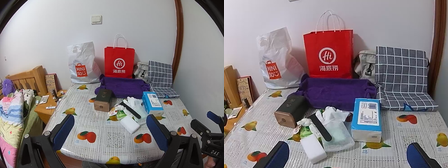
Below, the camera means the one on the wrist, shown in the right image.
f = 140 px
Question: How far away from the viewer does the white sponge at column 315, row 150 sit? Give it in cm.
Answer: Close to 36.1 cm.

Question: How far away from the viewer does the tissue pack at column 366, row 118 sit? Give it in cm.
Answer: Close to 42.3 cm.

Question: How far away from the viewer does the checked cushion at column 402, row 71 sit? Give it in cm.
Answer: Close to 60.7 cm.

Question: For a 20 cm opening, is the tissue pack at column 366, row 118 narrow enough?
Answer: Yes.

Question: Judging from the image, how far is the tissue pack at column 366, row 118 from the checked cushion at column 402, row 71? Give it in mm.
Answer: Looks like 333 mm.

